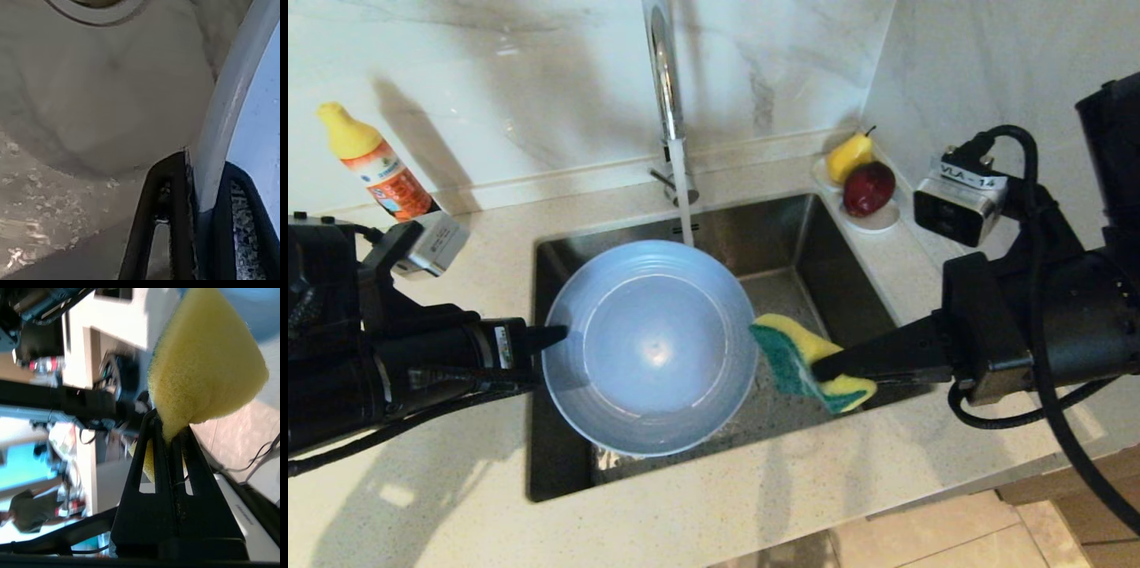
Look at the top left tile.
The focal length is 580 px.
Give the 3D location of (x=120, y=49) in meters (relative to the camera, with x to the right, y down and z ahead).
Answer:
(-0.018, -0.078, 0.516)

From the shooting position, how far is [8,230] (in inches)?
17.95

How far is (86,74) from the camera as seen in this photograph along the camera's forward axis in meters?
0.50

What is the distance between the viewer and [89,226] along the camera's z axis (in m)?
0.48

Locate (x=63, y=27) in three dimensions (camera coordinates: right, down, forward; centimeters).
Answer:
(-6.5, -9.4, 50.2)

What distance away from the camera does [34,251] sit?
0.46 metres

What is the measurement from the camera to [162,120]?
0.52 meters

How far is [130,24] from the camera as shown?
524mm

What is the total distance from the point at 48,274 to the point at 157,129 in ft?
0.52

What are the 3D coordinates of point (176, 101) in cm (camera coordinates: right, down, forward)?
(3.2, -3.4, 52.5)

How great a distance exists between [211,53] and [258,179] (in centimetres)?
41.1

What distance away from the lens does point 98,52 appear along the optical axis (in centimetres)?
50.9

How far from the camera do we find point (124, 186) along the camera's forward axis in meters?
0.49

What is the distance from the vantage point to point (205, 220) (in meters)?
0.11
